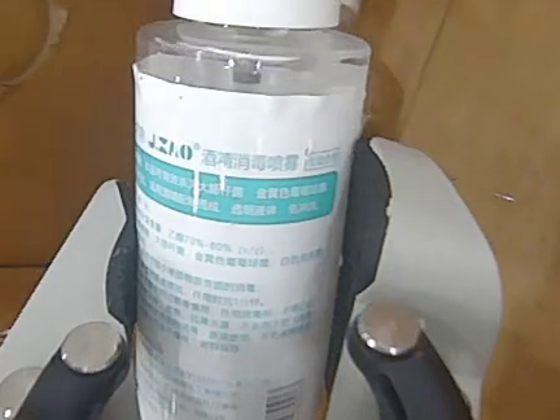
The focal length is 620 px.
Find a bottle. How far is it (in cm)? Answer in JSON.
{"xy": [254, 84], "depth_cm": 8.5}
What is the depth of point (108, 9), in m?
0.284
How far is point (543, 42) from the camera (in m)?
0.269
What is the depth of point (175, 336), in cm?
10.4
